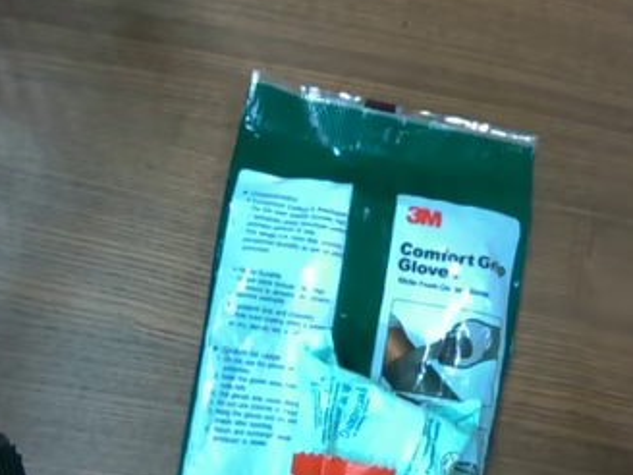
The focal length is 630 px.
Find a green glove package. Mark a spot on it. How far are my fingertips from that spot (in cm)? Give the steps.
Where the fingertips would meet: pixel (346, 468), depth ≈ 9.5 cm
Green glove package: pixel (369, 267), depth ≈ 26.9 cm
Forward = object depth − fingertip depth = 26.9 − 9.5 = 17.4 cm
Right of the fingertips ≈ 0.8 cm
Down from the fingertips ≈ -2.5 cm
Total distance = √(forward² + right² + down²) = √(17.4² + 0.8² + (-2.5)²) = 17.6 cm
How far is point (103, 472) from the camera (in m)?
0.26
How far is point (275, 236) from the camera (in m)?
0.27
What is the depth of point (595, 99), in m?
0.32
